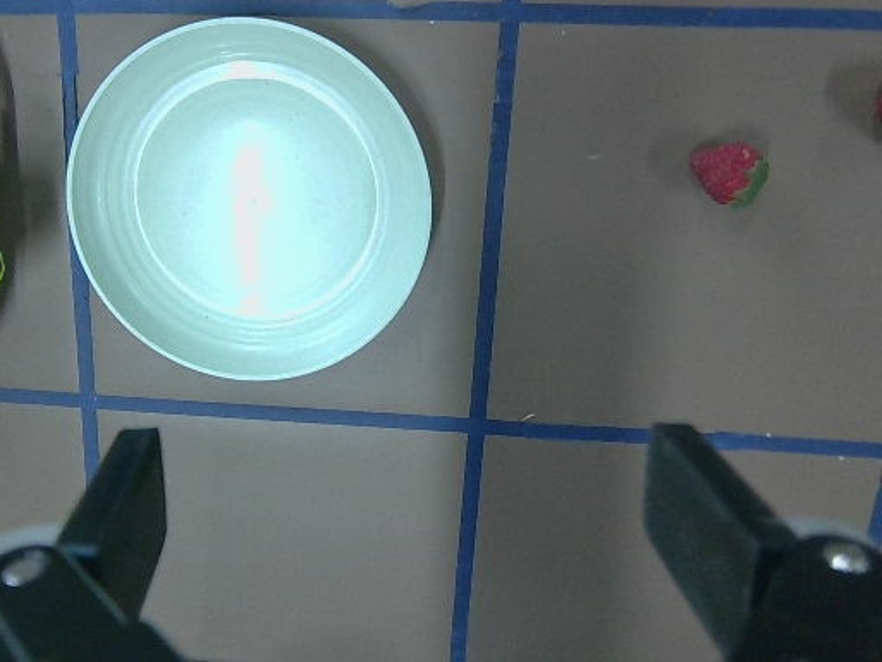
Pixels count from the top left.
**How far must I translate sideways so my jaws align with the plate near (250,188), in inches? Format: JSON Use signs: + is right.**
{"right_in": -2.8}

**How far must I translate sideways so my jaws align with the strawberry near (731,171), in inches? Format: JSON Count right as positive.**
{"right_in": 6.9}

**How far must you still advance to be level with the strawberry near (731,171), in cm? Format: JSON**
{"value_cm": 25.6}

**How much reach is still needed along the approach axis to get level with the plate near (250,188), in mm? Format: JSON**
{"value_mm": 293}

